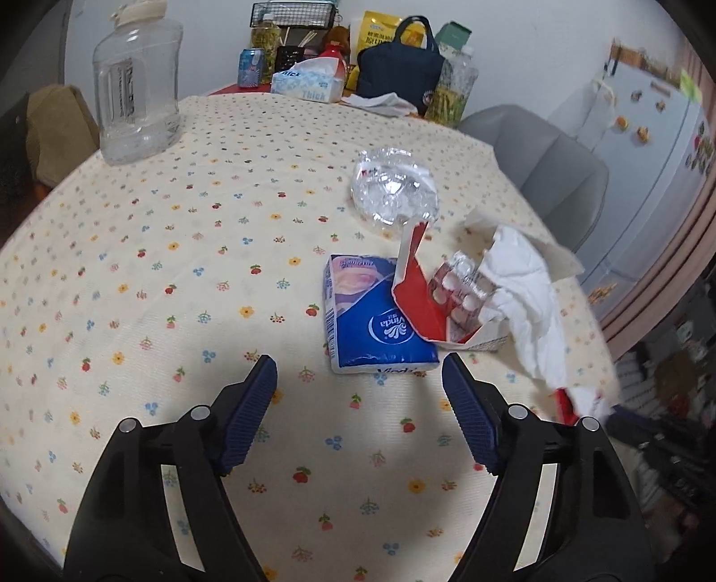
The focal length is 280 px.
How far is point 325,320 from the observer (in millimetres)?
151

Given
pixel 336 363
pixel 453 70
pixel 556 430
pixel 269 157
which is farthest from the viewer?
pixel 453 70

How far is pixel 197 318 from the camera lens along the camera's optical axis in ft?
0.432

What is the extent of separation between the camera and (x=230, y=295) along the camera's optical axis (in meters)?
0.147

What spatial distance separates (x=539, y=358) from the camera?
0.143 metres

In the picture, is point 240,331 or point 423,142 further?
point 423,142

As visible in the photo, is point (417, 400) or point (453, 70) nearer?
point (417, 400)

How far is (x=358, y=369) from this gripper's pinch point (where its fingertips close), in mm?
7

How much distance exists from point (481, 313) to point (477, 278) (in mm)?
25

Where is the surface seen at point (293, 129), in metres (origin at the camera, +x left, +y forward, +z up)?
(0.089, 0.331, 0.218)

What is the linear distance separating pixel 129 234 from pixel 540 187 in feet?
2.681

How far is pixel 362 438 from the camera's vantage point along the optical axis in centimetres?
11.3

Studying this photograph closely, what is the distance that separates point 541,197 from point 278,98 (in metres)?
0.673

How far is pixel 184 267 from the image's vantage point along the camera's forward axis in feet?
0.491

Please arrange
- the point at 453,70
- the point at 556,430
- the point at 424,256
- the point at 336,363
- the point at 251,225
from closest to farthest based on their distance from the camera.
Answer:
the point at 556,430
the point at 336,363
the point at 251,225
the point at 424,256
the point at 453,70

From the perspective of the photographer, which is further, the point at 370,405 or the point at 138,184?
the point at 138,184

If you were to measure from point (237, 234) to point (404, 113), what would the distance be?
22.23 inches

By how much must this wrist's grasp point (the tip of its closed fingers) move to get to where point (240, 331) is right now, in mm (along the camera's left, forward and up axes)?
(61, 4, 11)

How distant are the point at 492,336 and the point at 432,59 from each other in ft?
2.282

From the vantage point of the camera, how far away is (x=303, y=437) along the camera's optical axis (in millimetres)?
108

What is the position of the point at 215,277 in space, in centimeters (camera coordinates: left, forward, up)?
(8.7, 15.1, 0.5)

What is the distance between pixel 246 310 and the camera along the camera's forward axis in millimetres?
143

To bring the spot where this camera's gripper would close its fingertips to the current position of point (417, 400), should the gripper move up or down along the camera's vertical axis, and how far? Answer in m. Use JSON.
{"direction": "down", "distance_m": 0.024}

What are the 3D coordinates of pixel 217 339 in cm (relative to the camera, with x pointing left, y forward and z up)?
(7.2, 12.7, -2.7)

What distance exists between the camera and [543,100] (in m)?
0.754

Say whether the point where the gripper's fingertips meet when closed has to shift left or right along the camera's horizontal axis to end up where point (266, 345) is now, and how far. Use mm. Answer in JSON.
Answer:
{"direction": "left", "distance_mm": 46}

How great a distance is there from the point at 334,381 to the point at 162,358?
0.298 feet
